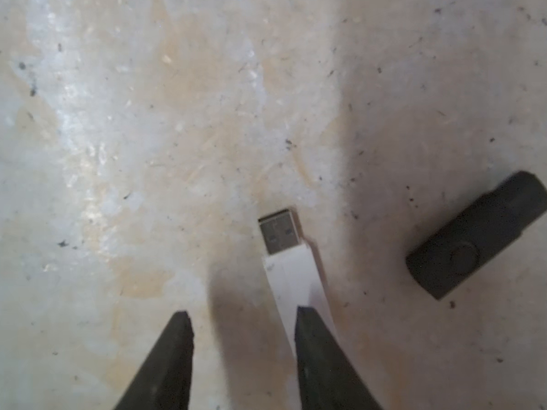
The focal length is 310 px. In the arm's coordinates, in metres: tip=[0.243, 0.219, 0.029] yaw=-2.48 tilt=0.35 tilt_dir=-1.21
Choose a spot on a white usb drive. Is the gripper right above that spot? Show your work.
White usb drive: at (292, 276)
Spot straight below the gripper: (236, 296)
Offset right in the picture ≈ 0.019 m
Offset up in the picture ≈ 0.010 m
Picture right, in the arm's axes = (cos(yaw), sin(yaw)) = (cos(-2.48), sin(-2.48)) = (-0.789, -0.614)
Picture up, in the arm's axes = (-sin(yaw), cos(yaw)) = (0.614, -0.789)
Move = offset right · picture right + offset up · picture up = 0.019 · (-0.789, -0.614) + 0.010 · (0.614, -0.789) = (-0.009, -0.020) m
New position = tip + move = (0.243, 0.219) + (-0.009, -0.020) = (0.234, 0.199) m
Distance to move = √((-0.009)² + (-0.020)²) = 0.022 m
Lined up (within 0.02 m)? 0.022 ≥ 0.02, so no
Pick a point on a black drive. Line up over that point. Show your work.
Black drive: at (478, 232)
Spot straight below the gripper: (236, 296)
Offset right in the picture ≈ 0.086 m
Offset up in the picture ≈ 0.026 m
Picture right, in the arm's axes = (cos(yaw), sin(yaw)) = (cos(-2.48), sin(-2.48)) = (-0.789, -0.614)
Picture up, in the arm's axes = (-sin(yaw), cos(yaw)) = (0.614, -0.789)
Move = offset right · picture right + offset up · picture up = 0.086 · (-0.789, -0.614) + 0.026 · (0.614, -0.789) = (-0.052, -0.073) m
New position = tip + move = (0.243, 0.219) + (-0.052, -0.073) = (0.191, 0.146) m
Distance to move = √((-0.052)² + (-0.073)²) = 0.090 m
Lined up to begin with (within 0.02 m)? 0.090 ≥ 0.02, so no
